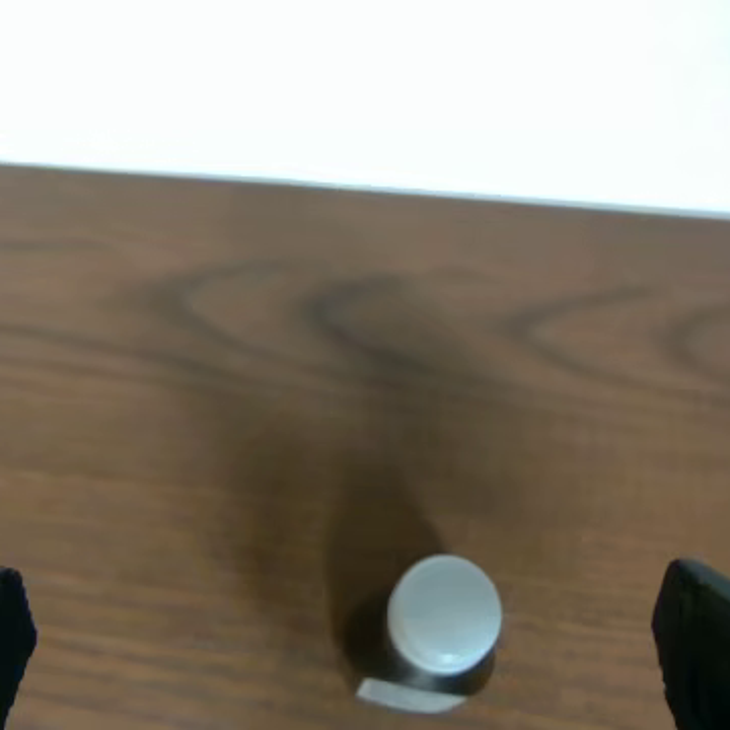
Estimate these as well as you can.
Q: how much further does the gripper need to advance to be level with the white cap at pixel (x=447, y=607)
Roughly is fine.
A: About 6 cm
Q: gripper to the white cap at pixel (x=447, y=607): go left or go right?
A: Right
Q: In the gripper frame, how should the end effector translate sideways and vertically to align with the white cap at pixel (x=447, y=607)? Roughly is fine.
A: Right: 3 cm / down: 7 cm
